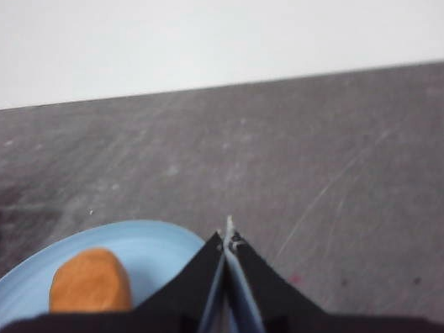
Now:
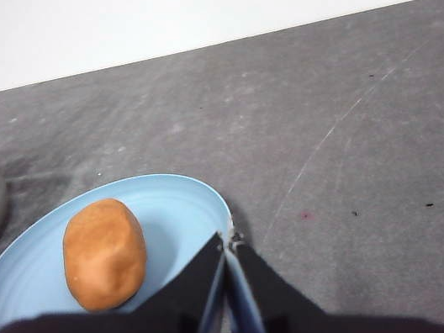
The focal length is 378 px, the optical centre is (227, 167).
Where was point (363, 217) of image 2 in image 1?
[352, 288]
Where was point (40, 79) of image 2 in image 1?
[40, 102]
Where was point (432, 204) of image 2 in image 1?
[419, 281]
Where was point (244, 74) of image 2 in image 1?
[243, 120]
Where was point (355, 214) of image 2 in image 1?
[344, 283]
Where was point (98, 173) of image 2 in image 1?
[90, 211]
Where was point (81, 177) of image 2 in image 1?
[73, 213]
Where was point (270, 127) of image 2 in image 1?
[265, 180]
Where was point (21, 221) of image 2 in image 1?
[7, 255]
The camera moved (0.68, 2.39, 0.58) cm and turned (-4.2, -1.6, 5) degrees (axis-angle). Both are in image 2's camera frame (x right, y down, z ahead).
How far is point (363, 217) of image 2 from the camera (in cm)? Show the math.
In image 1: (352, 288)
Lens distortion: small
Without the rotation = (352, 288) rotated by (4.2, 1.6, -5) degrees = (370, 248)
Parallax in y = 248 - 217 = 31 px
Pixels from centre = 248 - 167 = 81 px
Depth = (focal length × move down - pixels from centre × move ahead) / parallax = (378 × 2.39 - 81 × 0.58) / 31 = (903.42 - 46.98) / 31 = 856.44 / 31 = 27.6 cm
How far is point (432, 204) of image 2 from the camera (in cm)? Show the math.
In image 1: (419, 281)
Lens distortion: small
Without the rotation = (419, 281) rotated by (4.2, 1.6, -5) degrees = (437, 235)
Parallax in y = 235 - 204 = 31 px
Pixels from centre = 235 - 167 = 68 px
Depth = (focal length × move down - pixels from centre × move ahead) / parallax = (378 × 2.39 - 68 × 0.58) / 31 = (903.42 - 39.44) / 31 = 863.98 / 31 = 27.9 cm
